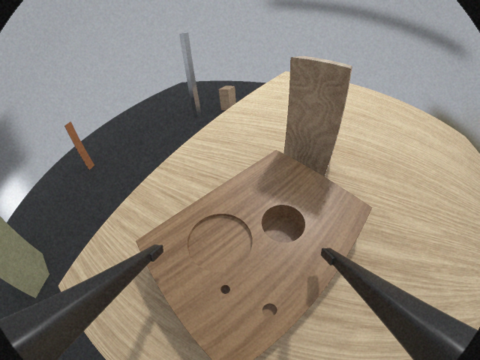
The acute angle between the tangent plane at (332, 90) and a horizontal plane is 90 degrees.
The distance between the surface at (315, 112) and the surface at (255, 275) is 171 millimeters.
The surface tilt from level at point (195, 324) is 0 degrees.
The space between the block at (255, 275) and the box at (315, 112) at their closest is 22 millimeters.
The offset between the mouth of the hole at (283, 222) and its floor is 19 millimeters.
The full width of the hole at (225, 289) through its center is 7 millimeters.
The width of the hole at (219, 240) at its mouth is 52 millimeters.
